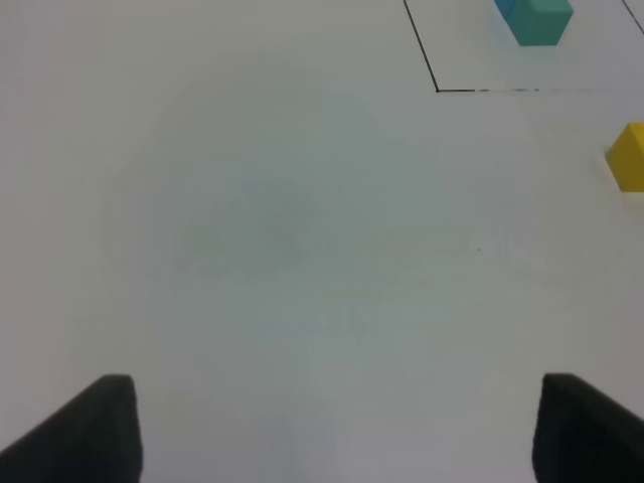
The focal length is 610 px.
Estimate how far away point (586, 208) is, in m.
0.457
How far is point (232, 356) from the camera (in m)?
0.366
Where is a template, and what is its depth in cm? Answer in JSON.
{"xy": [477, 62], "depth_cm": 55.5}
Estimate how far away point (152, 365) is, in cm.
35.7
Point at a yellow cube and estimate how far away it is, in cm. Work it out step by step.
Position in the image: (630, 155)
Endpoints: (624, 129), (624, 191)
Span in pixels = 191 - 129 = 62 px
True span ≈ 4.9 cm
Distance from the camera = focal length · true span / span in pixels = 610 · 4.9 / 62 = 48.2 cm
